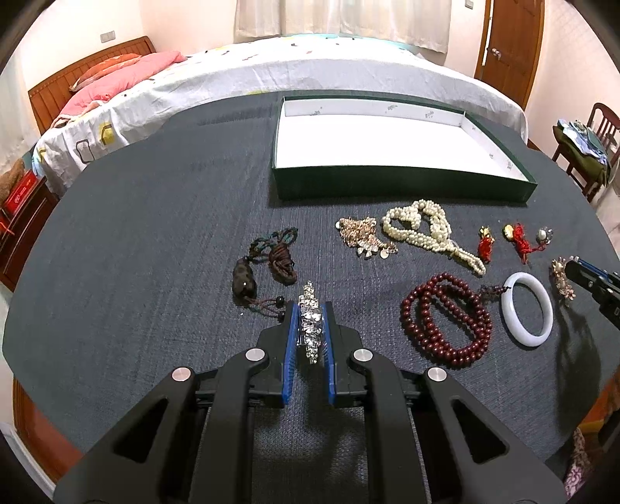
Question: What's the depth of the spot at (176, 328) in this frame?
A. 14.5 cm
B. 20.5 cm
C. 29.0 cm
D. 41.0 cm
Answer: A

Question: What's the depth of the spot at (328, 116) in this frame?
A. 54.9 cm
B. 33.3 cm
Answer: B

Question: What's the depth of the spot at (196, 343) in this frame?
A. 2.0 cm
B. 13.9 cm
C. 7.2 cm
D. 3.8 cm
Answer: B

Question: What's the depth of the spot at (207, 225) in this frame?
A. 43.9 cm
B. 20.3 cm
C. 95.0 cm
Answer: B

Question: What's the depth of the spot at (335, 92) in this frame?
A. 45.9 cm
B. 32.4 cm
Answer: A

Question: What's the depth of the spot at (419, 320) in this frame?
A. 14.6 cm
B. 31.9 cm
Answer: A

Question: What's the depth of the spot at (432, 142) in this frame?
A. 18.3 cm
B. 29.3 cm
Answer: B

